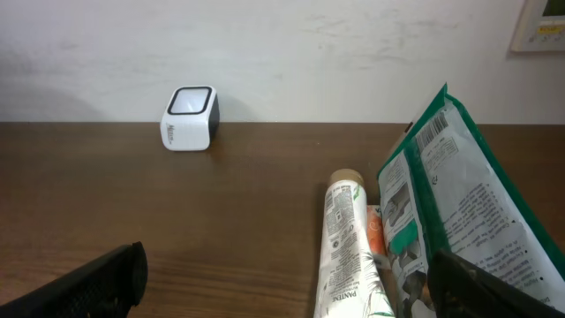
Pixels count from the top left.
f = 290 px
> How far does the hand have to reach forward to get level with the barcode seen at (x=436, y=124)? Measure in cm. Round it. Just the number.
19
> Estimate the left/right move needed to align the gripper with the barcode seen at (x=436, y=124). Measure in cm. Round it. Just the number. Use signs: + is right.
+15
